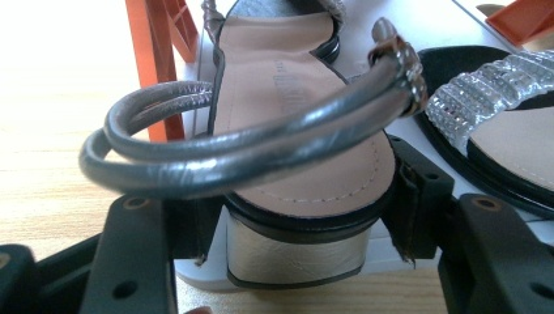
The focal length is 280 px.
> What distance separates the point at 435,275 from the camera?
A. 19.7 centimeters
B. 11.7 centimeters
B
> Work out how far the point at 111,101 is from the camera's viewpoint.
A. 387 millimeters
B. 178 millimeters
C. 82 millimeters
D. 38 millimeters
B
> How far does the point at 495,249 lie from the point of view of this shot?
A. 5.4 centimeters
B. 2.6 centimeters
A
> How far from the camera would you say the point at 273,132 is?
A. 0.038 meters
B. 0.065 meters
B
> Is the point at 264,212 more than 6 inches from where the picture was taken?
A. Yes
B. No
B
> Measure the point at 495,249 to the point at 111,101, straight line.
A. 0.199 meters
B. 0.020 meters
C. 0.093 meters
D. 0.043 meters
A
